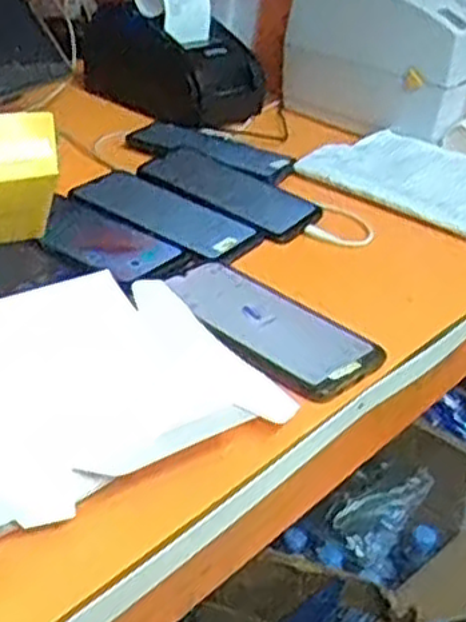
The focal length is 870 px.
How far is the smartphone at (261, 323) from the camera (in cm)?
61.9
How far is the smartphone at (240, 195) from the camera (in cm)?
80.8
